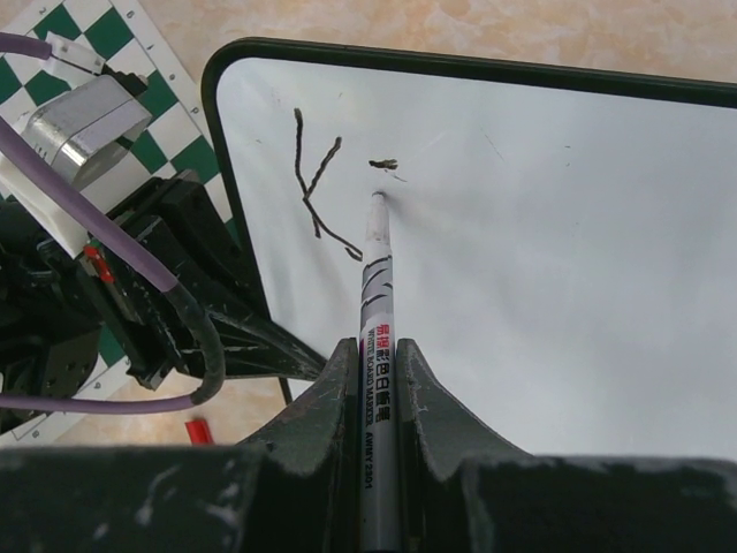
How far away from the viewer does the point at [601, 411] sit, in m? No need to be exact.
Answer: 0.24 m
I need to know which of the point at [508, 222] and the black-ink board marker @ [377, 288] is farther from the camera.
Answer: the point at [508, 222]
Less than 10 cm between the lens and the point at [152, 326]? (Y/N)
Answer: N
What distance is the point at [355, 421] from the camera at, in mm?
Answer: 85 mm
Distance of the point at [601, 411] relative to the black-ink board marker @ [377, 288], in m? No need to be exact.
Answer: 0.16 m
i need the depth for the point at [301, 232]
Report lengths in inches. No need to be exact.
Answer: 8 in
